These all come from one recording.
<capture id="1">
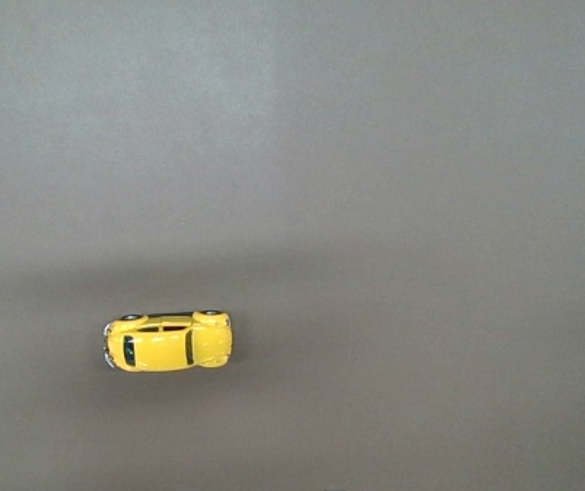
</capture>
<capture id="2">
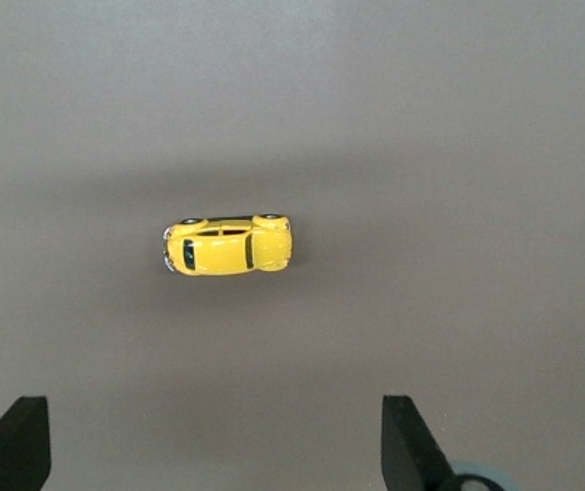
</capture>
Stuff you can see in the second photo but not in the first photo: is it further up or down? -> down
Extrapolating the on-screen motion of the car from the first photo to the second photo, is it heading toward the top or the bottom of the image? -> the top
